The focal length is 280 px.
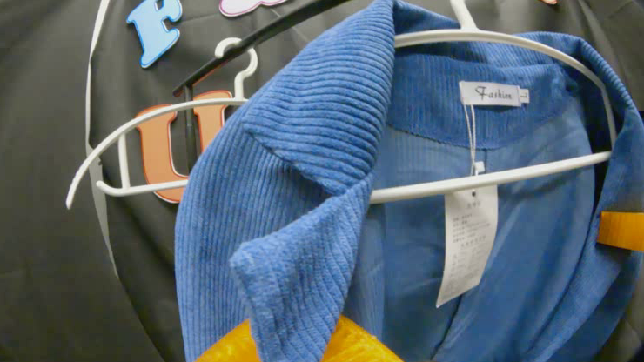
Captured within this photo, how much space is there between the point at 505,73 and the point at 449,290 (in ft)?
0.51

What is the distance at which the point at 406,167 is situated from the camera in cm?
14.3

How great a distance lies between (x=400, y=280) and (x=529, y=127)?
0.13 meters

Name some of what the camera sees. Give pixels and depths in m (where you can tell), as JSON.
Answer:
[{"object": "white hanger", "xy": [506, 41]}, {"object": "blue corduroy jacket", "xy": [279, 191], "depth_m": 0.118}, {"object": "dark rail", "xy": [307, 9], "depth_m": 0.192}, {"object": "paper tag", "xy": [466, 243], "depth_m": 0.142}]

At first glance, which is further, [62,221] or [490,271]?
[62,221]

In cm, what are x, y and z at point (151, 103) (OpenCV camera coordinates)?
(-43.4, -23.0, 59.5)

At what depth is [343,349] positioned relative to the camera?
83 mm

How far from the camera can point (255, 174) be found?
0.386ft

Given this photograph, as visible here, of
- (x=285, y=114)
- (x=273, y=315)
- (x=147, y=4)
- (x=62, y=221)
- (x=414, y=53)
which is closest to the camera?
(x=273, y=315)

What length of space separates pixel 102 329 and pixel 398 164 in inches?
35.23

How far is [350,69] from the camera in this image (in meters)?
0.10

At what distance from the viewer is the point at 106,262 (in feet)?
1.85

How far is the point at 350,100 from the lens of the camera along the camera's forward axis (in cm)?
10.1

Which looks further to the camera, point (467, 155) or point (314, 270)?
point (467, 155)

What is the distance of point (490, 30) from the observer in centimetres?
47.0

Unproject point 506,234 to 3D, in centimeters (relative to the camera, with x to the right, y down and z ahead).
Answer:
(12.5, 4.0, 15.3)

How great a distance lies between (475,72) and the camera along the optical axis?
0.431ft

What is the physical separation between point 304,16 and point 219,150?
0.17 metres
